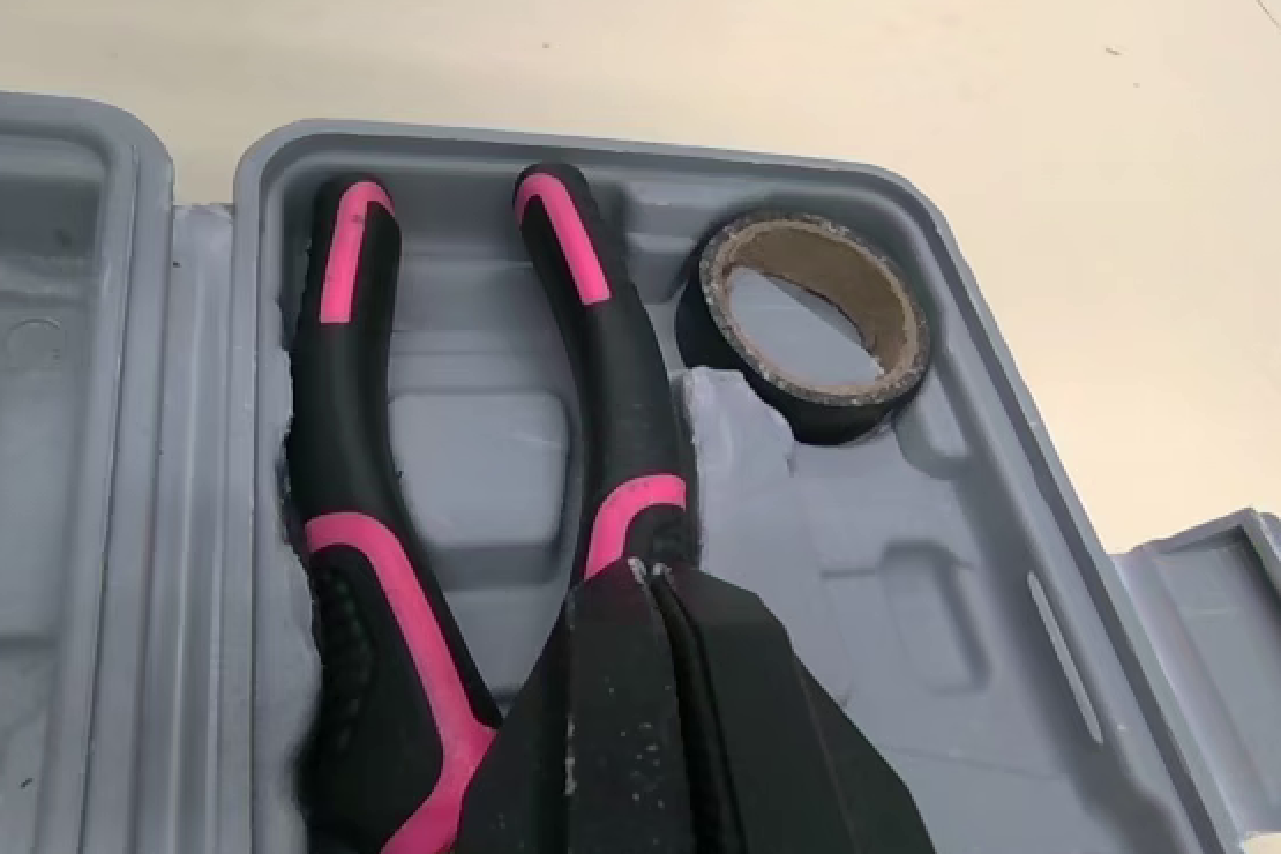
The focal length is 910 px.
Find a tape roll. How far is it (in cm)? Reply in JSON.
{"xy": [806, 250], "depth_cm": 15.7}
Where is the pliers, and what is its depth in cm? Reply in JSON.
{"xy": [407, 721], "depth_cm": 9.7}
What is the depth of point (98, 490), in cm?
10.1
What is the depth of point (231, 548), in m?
0.11
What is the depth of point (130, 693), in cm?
9.2
